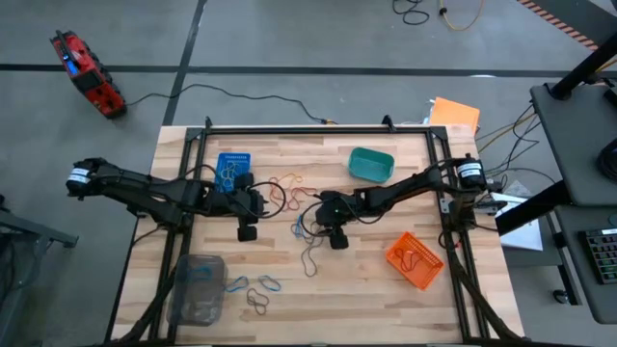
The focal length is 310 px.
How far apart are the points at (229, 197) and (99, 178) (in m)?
0.281
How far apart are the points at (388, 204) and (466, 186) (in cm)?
19.5
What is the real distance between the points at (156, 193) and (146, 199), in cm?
18.1
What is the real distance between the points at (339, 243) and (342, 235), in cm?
3.1
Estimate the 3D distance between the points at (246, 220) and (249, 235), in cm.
4.9
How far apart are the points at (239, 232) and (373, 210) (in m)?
0.368
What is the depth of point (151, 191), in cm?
69.7
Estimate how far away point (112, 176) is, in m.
0.679
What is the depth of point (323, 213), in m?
0.903
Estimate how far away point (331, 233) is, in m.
0.949
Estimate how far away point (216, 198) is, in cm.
71.9
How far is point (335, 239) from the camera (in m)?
0.916
